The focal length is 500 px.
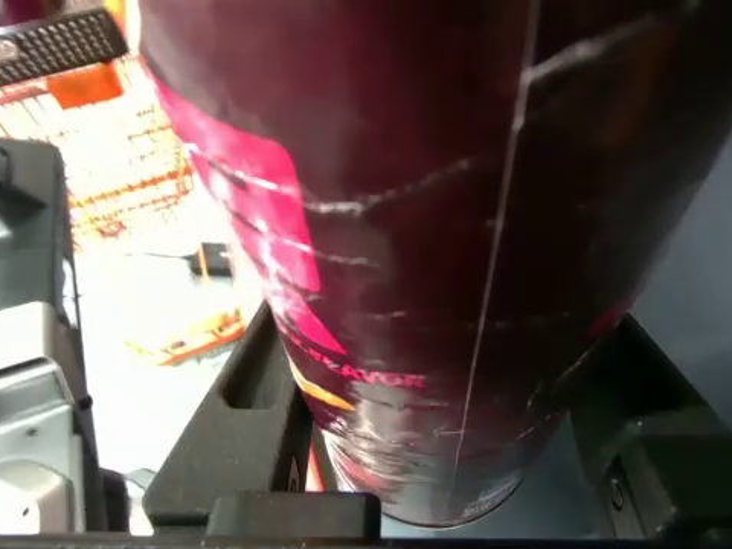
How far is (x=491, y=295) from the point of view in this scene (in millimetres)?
50

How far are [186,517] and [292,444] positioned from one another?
19 mm

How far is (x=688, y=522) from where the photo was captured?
0.064m

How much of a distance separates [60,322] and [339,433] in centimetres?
38.3

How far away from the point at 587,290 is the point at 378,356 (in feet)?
0.083

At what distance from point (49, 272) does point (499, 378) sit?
44.5cm

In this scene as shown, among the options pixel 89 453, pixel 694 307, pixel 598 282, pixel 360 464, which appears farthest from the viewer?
pixel 89 453

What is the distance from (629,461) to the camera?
7.8cm

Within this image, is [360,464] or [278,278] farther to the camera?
[360,464]

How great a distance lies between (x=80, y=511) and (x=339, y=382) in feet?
1.113

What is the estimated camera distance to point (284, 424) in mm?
83

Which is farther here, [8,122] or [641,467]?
[8,122]

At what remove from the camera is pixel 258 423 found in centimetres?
8.3

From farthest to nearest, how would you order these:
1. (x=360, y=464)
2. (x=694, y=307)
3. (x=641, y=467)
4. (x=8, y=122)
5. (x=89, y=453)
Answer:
1. (x=8, y=122)
2. (x=89, y=453)
3. (x=694, y=307)
4. (x=360, y=464)
5. (x=641, y=467)

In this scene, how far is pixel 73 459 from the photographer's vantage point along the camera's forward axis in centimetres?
35.0

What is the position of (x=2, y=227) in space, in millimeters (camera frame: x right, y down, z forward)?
(-304, -39, 442)

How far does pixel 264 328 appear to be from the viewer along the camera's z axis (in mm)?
99

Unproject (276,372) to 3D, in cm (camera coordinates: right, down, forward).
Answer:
(-1.6, 1.8, 9.4)

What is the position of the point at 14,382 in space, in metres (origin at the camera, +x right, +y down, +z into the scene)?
(-0.241, 0.074, 0.362)

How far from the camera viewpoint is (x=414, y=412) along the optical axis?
2.83 inches

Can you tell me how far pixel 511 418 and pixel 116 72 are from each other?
730 millimetres

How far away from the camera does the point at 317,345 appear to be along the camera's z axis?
0.064 metres

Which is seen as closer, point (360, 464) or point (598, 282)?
point (598, 282)
